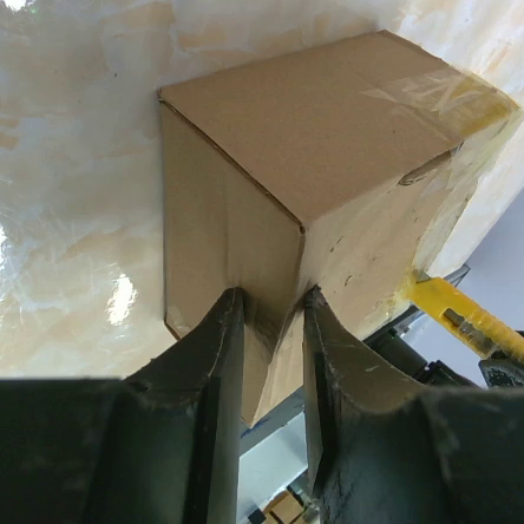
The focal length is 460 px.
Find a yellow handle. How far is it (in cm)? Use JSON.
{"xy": [436, 296], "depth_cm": 21.2}
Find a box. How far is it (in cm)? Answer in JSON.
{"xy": [315, 161], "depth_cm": 11.3}
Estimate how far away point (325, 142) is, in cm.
11.9
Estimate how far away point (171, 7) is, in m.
0.112
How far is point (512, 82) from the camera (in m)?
0.325
